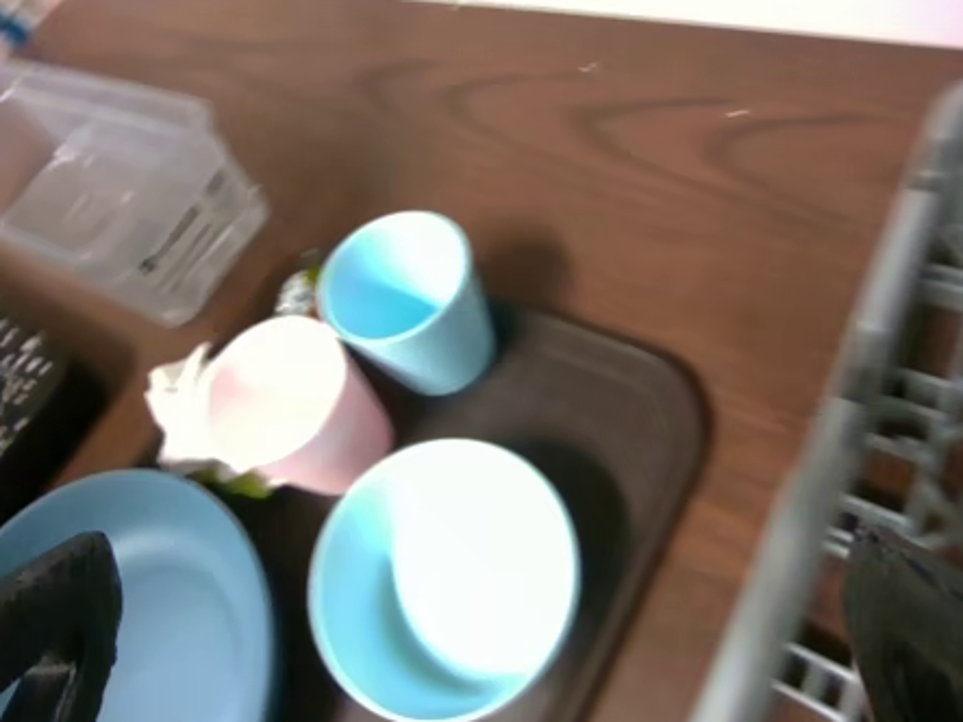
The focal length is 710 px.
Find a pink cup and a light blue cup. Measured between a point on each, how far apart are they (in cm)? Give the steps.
Pink cup: at (296, 420), depth: about 32.8 cm
Light blue cup: at (401, 303), depth: about 39.0 cm
Gap across the image: about 7.0 cm
Depth gap = 39.0 - 32.8 = 6.2 cm
Distance = sqrt(gap across the image^2 + depth gap^2) = sqrt(7.0^2 + 6.2^2) = 9.4 cm
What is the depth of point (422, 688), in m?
0.309
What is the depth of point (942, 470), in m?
0.299
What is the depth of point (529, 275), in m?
0.430
